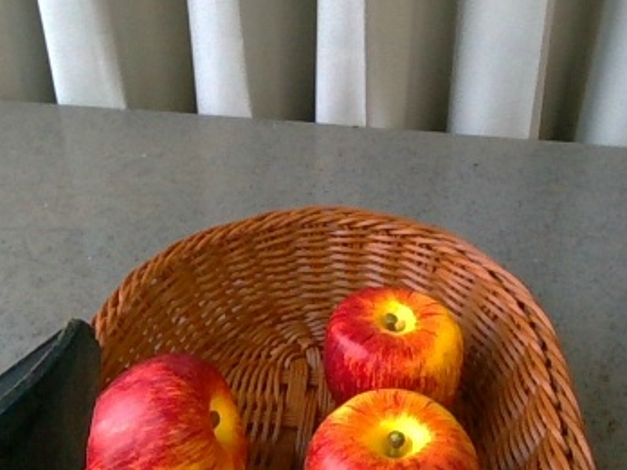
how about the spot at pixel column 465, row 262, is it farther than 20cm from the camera Yes
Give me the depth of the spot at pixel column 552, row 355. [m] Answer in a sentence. From where the picture was taken, the spot at pixel column 552, row 355 is about 0.341m away.
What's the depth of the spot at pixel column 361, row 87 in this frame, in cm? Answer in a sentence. The spot at pixel column 361, row 87 is at a depth of 65.7cm.
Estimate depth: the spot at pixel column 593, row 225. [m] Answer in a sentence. The camera sees the spot at pixel column 593, row 225 at a depth of 0.561m.
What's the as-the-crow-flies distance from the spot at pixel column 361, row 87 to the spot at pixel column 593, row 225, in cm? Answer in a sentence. Measured in 3D, the distance from the spot at pixel column 361, row 87 to the spot at pixel column 593, row 225 is 23.8cm.
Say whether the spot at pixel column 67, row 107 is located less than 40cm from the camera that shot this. No
